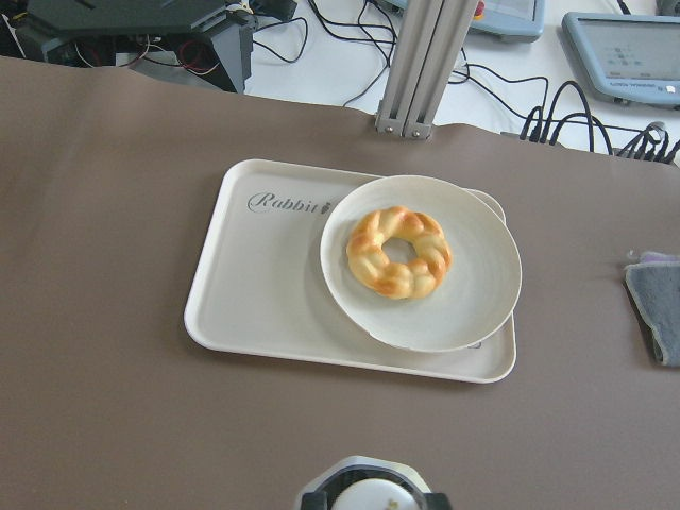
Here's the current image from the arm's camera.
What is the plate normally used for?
Serving food.

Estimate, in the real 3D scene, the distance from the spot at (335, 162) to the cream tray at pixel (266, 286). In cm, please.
17.3

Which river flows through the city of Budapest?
The Danube flows through Budapest.

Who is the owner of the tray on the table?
The owner of the tray cannot be determined from the photo.

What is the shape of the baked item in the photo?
It is shaped like a ring with a hole in the centre.

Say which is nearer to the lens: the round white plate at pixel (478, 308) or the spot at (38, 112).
round white plate at pixel (478, 308)

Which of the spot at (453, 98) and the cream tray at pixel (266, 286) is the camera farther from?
spot at (453, 98)

